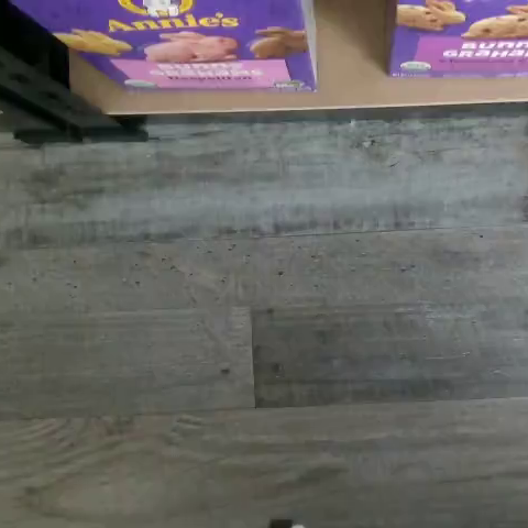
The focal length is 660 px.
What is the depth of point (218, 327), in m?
0.552
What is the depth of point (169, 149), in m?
0.557
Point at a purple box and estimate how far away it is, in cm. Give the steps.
Pixel: (151, 44)
Edges: (68, 45), (314, 45)
Apparent size = 314 − 68 = 246 px
Actual size ≈ 13.7 cm
Distance = focal length × actual size ÷ apparent size = 660 × 13.7 ÷ 246 = 36.8 cm
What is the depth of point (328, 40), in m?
0.481
